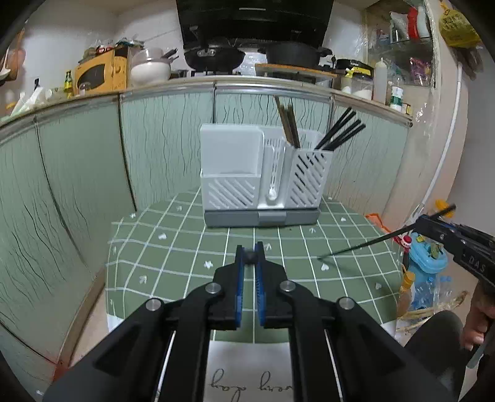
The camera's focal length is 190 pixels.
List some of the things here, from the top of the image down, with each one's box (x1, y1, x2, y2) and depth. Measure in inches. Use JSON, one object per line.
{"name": "black cooking pot", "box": [184, 35, 245, 72], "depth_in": 26.7}
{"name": "black cooking pot", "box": [258, 41, 333, 68], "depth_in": 26.9}
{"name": "clear plastic bottle", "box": [373, 58, 387, 104], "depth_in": 22.5}
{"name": "wooden chopstick", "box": [274, 96, 295, 146], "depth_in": 10.9}
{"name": "wooden chopstick", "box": [286, 104, 301, 148], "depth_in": 10.1}
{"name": "white plastic utensil holder", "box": [200, 124, 333, 211], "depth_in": 13.0}

